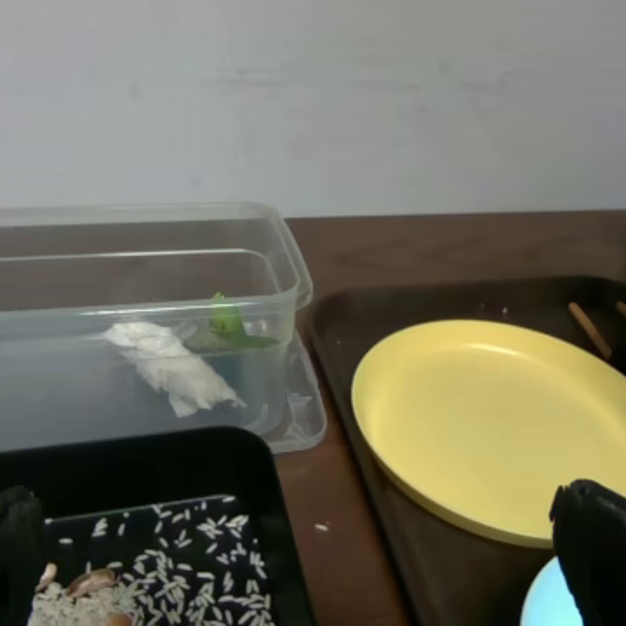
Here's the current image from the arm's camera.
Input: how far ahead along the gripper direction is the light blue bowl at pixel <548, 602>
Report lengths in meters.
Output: 0.070
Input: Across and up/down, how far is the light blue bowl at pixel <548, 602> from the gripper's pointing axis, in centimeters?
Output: 9.5 right, then 11.7 down
